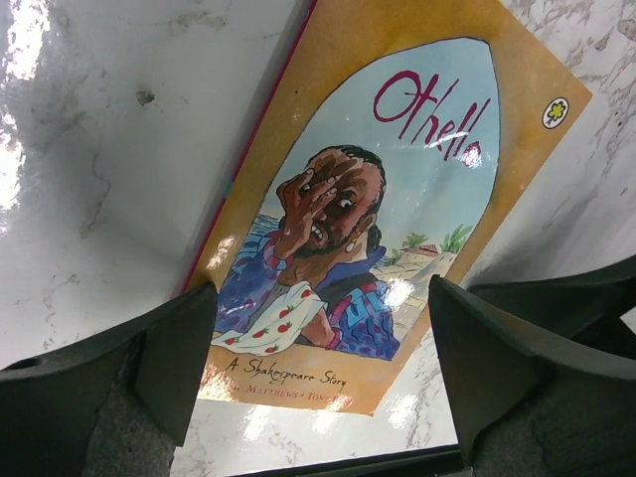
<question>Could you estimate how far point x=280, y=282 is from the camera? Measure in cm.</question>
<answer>16.4 cm</answer>
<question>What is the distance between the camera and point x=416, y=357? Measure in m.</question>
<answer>0.244 m</answer>
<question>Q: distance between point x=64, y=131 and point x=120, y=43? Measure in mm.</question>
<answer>30 mm</answer>
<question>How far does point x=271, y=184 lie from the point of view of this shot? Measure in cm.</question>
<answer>14.2 cm</answer>
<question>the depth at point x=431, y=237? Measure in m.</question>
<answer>0.184 m</answer>
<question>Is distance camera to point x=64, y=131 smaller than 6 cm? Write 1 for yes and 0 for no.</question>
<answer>0</answer>
